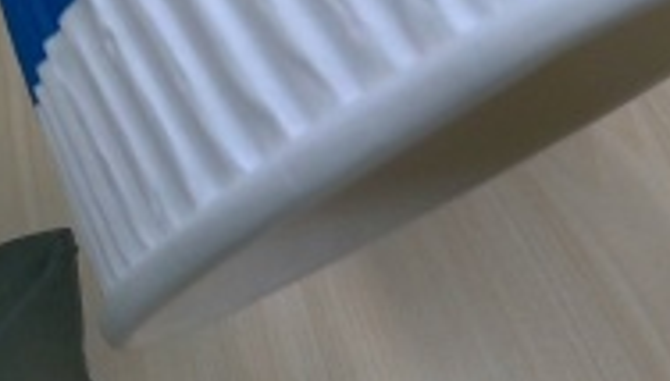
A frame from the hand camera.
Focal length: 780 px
> Depth of the spot at pixel (x=358, y=283) from the viewer? Report lengths in m.
0.197
> Need depth of the spot at pixel (x=643, y=201) from the camera. Report lengths in m.
0.219
> What is the depth value of the spot at pixel (x=529, y=176)? Report lengths in m.
0.223
